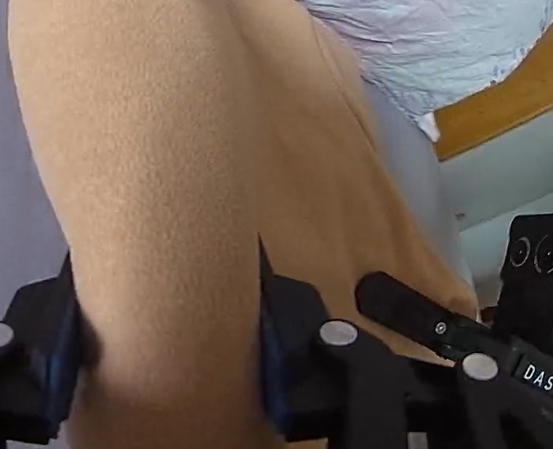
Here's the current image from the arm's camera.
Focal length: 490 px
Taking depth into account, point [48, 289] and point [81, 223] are 16 mm apart.
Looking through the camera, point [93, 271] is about 90 mm away.
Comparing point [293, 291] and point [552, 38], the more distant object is point [552, 38].
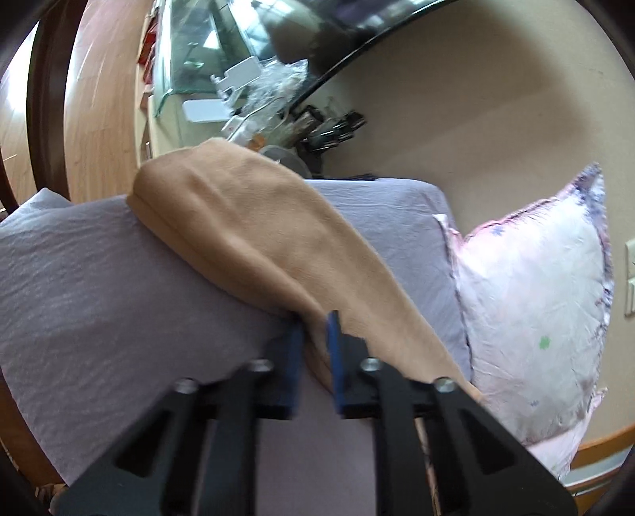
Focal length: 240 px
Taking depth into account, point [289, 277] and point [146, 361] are 83 mm apart.
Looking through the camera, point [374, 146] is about 589 mm away.
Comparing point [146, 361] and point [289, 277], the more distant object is point [289, 277].
